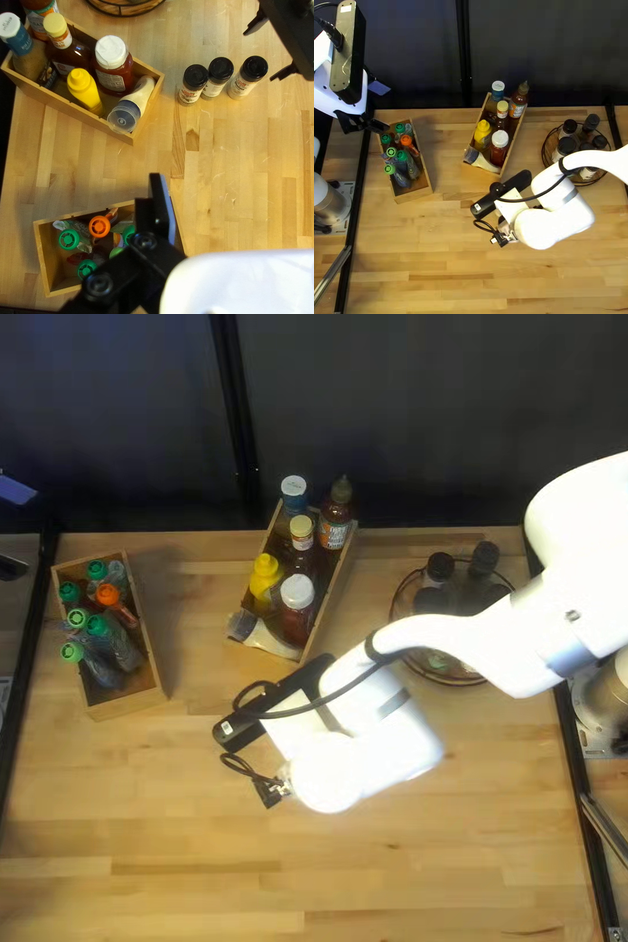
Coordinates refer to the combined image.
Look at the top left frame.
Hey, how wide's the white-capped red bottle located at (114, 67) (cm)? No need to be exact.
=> 7 cm.
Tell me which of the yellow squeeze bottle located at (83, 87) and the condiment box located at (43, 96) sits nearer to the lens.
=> The yellow squeeze bottle.
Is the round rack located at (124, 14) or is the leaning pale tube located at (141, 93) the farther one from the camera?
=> The round rack.
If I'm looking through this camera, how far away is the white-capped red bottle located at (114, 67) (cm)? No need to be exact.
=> 52 cm.
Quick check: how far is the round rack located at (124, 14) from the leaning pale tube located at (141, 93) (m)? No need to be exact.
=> 0.23 m.
